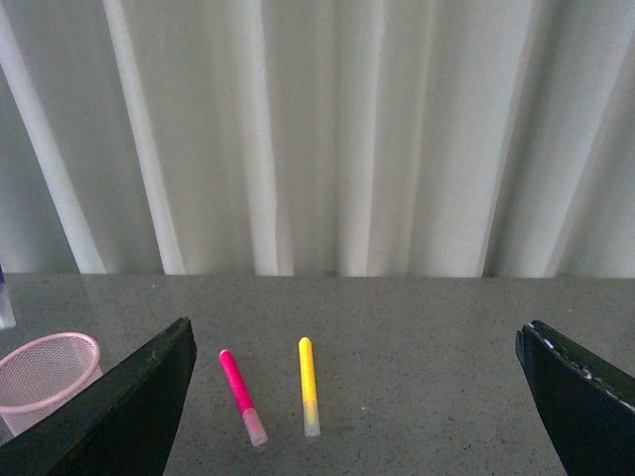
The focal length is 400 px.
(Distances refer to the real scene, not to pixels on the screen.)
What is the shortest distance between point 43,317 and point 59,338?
23.7 cm

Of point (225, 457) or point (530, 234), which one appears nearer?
point (225, 457)

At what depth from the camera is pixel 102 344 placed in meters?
0.516

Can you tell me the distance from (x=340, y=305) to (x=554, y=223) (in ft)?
1.146

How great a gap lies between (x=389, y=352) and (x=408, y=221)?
0.236 metres

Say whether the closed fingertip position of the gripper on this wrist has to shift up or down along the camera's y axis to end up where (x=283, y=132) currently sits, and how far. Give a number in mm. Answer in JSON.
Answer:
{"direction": "up", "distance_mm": 173}

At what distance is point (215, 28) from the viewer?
1.650 ft

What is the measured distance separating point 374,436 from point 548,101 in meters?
0.490

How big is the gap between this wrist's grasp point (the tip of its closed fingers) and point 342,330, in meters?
0.442

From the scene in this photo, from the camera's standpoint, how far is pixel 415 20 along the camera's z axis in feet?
1.589

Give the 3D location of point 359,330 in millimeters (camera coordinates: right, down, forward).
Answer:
(56, 118, 531)

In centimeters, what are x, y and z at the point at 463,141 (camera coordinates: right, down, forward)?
(20.6, -14.3, 55.5)

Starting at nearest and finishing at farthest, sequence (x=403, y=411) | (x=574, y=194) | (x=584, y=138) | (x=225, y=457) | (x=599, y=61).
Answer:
(x=225, y=457) < (x=403, y=411) < (x=599, y=61) < (x=584, y=138) < (x=574, y=194)

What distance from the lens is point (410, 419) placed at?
1.345 ft

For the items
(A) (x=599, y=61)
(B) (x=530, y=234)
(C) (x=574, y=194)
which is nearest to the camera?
(A) (x=599, y=61)

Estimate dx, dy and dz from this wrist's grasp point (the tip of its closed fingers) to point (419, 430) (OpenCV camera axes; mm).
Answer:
(95, 169, 298)

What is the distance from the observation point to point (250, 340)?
518 millimetres

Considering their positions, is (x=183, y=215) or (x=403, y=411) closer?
(x=403, y=411)

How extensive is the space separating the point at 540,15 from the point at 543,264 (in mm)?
362

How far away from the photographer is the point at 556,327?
1.745 feet

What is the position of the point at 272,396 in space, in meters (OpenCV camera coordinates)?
(-0.051, 0.171, 0.439)

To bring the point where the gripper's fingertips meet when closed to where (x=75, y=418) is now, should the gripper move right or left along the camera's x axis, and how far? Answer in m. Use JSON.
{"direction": "left", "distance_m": 0.048}

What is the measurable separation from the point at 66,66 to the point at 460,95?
1.731 ft

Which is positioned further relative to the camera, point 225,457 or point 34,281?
point 34,281

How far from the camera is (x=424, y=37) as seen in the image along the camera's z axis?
1.638 ft

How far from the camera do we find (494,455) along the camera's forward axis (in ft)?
1.230

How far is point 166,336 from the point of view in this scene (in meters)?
0.089
